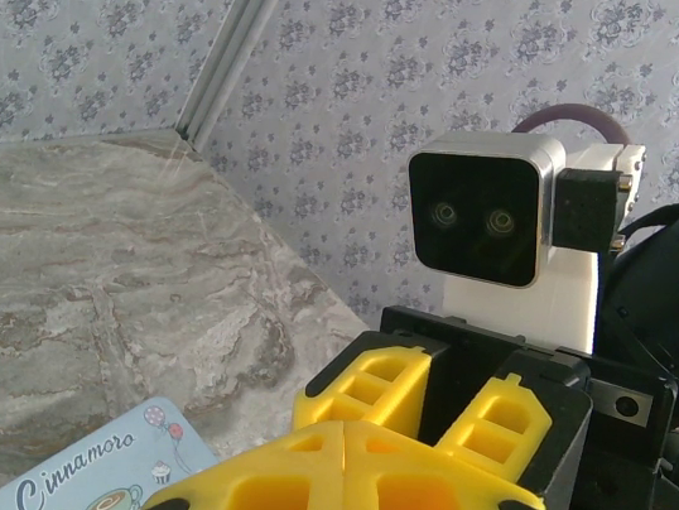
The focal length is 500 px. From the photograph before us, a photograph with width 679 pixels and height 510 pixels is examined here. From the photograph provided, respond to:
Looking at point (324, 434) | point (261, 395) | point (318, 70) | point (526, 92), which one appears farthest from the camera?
point (318, 70)

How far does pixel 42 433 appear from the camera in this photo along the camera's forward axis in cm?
39.4

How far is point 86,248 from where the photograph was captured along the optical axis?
54.8 cm

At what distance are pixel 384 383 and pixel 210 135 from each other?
0.808 metres

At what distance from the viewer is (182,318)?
55.6cm

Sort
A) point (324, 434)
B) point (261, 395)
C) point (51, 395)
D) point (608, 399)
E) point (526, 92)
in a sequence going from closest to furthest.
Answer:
point (324, 434)
point (608, 399)
point (51, 395)
point (261, 395)
point (526, 92)

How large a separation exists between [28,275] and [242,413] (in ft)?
0.838

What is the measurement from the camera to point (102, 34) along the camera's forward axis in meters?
0.606

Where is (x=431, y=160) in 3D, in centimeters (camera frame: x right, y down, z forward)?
(2.8, -2.8, 15.1)

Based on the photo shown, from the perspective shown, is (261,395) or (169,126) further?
(169,126)

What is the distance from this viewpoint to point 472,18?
0.624 m

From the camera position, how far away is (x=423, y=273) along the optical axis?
753 mm

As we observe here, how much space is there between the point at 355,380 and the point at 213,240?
568 millimetres

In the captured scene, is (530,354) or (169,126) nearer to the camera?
(530,354)

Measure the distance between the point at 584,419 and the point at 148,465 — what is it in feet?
1.060

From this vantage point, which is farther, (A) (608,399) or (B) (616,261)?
(B) (616,261)

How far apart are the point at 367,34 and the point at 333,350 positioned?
1.436ft

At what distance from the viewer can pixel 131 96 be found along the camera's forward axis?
0.719 meters

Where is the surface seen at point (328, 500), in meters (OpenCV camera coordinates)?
(-0.001, 0.032, 0.063)

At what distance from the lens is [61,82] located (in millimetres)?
607

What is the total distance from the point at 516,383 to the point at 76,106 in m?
0.695

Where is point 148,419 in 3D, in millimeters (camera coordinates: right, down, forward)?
(-146, 126, 373)

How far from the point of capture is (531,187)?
0.449 ft
